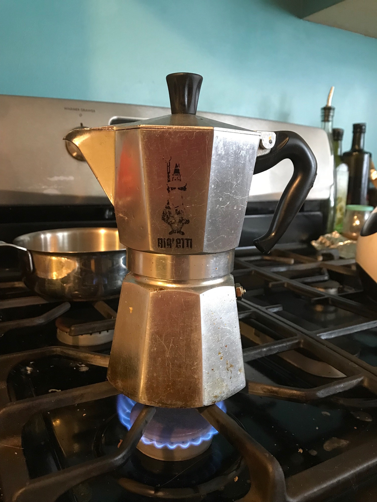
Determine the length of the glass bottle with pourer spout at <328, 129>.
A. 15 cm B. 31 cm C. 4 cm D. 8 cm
B
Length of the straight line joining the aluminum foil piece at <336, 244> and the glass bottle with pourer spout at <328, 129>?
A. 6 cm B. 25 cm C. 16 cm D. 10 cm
B
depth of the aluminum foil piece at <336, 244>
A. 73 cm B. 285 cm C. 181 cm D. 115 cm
D
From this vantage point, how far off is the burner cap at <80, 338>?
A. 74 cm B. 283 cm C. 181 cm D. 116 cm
A
